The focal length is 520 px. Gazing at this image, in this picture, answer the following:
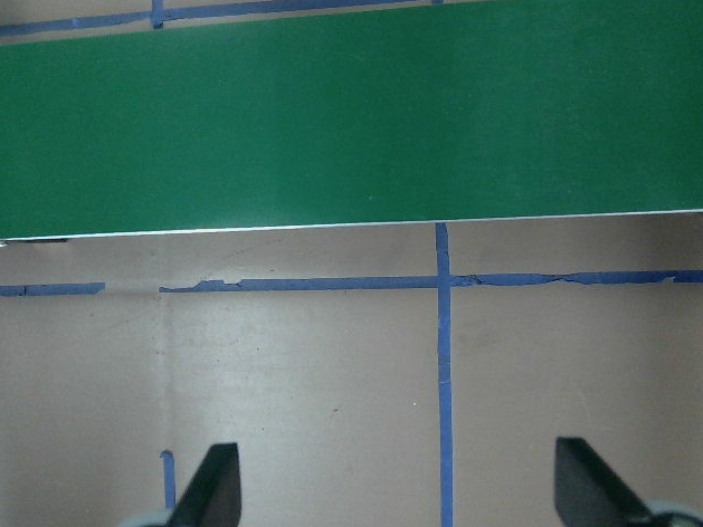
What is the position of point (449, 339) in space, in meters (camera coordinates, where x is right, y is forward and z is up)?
(0.083, 0.436, -0.064)

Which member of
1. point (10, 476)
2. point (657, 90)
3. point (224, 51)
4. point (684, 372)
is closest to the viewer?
point (657, 90)

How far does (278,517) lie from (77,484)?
0.192 m

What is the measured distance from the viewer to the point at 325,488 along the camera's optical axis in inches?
17.87

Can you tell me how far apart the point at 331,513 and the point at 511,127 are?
0.351 metres

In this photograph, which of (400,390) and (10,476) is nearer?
(400,390)

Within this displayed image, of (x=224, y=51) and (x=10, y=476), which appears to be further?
(x=10, y=476)

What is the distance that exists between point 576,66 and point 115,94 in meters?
0.330

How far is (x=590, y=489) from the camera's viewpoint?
4.80 inches

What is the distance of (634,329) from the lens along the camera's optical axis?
1.372 feet

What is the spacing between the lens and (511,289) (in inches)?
16.87

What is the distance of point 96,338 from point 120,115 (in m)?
0.207

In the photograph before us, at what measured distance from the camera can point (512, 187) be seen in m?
0.355

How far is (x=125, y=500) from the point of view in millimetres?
477

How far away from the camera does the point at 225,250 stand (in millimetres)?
457

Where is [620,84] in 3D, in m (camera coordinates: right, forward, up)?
(0.181, 0.347, 0.120)

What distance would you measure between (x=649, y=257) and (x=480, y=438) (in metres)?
0.202

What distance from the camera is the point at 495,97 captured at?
1.170ft

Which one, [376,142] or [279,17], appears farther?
[279,17]

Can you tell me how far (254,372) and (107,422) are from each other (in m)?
0.147

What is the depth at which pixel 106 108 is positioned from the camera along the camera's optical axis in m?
0.390

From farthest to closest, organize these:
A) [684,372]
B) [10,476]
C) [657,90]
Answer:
[10,476]
[684,372]
[657,90]

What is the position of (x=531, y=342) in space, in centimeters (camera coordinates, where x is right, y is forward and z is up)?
(14.9, 42.8, -6.5)
